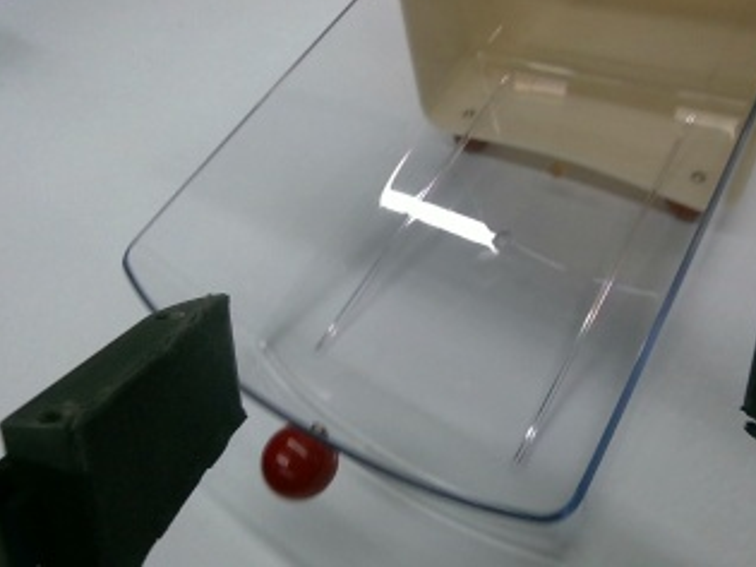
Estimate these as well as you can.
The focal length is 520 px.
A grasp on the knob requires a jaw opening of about 0.7 inches.
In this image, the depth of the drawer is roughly 7.2 inches.
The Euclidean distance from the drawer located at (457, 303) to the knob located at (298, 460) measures 3.3 inches.
